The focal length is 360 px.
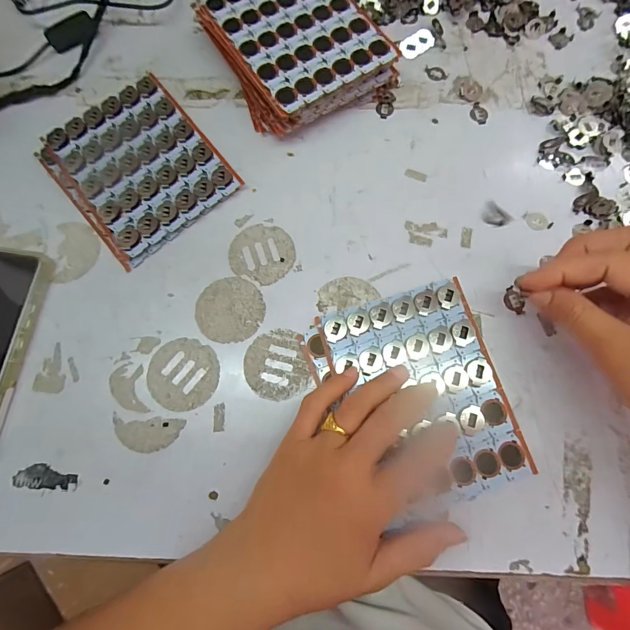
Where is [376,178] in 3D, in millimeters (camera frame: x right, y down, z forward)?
(54, -120, 316)

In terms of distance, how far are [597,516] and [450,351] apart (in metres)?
0.145

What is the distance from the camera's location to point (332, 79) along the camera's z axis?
29.5 centimetres

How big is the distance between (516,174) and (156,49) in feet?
1.220

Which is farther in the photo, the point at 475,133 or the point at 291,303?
the point at 475,133

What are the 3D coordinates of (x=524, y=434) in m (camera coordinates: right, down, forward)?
(0.151, 0.086, 0.259)

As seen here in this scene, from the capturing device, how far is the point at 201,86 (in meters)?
0.349

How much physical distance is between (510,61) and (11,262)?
0.486 m

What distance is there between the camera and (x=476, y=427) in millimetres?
254

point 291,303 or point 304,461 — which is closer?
point 304,461

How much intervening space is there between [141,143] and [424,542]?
378 millimetres

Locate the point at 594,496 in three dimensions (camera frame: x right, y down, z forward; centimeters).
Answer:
(19.3, 12.6, 24.9)

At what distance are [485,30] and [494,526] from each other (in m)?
0.444

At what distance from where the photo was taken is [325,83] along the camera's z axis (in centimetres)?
29.5

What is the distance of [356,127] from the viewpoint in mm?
331

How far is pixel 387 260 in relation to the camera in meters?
0.296

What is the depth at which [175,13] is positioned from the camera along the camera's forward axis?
37.7cm

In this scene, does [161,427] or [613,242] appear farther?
[161,427]

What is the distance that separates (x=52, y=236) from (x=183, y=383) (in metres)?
0.176

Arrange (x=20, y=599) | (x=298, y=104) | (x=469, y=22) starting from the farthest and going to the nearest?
(x=20, y=599)
(x=469, y=22)
(x=298, y=104)

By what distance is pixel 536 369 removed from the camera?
0.890 feet

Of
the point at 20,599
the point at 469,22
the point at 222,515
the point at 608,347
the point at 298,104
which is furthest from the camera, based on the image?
the point at 20,599

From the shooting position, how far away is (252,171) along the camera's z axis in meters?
0.320
